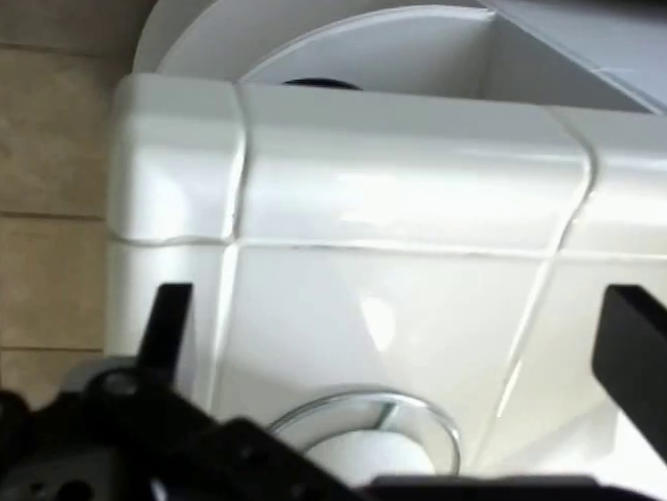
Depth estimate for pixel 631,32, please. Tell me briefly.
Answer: Roughly 65.1 cm from the viewpoint.
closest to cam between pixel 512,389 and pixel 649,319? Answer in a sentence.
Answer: The closer one is pixel 649,319.
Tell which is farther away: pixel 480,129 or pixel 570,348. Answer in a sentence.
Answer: Pixel 570,348 is further away.
